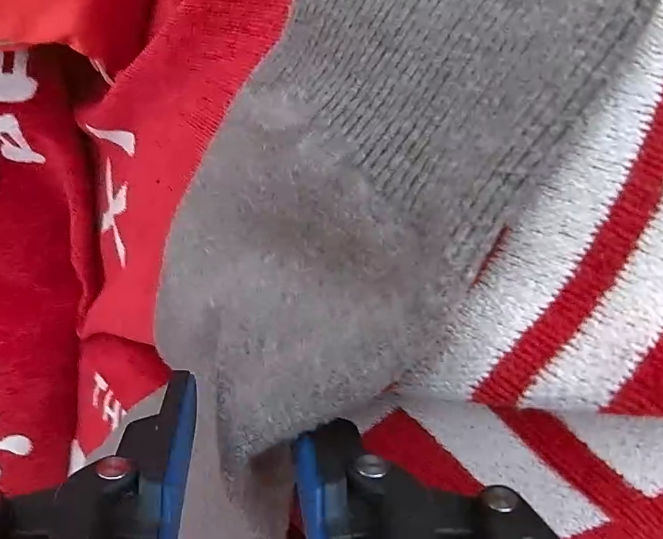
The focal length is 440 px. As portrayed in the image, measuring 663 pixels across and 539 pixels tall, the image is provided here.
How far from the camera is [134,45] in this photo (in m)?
0.196

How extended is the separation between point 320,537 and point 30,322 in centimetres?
35.2

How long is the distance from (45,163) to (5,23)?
0.397 ft

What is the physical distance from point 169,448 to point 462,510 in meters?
0.062

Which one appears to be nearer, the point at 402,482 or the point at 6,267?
the point at 402,482

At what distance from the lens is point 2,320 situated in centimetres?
29.0

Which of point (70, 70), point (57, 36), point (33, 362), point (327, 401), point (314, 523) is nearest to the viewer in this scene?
point (314, 523)

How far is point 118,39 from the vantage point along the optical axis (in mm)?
186

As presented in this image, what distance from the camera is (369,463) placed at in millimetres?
81

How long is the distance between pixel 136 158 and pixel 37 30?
9.3 cm

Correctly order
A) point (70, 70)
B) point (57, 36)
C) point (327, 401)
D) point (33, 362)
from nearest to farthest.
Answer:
point (327, 401), point (57, 36), point (70, 70), point (33, 362)

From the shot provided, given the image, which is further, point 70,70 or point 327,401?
point 70,70

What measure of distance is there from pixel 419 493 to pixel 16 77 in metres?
0.297

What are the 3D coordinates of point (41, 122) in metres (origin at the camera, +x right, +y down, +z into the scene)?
(-0.184, -0.099, 0.227)

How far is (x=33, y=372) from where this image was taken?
32.6 cm

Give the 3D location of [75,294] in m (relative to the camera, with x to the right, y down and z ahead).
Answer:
(-0.223, 0.022, 0.337)

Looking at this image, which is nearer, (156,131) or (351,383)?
(351,383)

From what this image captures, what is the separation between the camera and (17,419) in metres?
0.322

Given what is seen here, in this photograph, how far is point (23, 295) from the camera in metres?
0.299

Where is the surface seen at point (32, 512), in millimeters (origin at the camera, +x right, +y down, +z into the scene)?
(-53, 47, 58)

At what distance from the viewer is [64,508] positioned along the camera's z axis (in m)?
0.056

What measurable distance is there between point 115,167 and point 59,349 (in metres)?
0.210

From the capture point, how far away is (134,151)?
0.722 ft
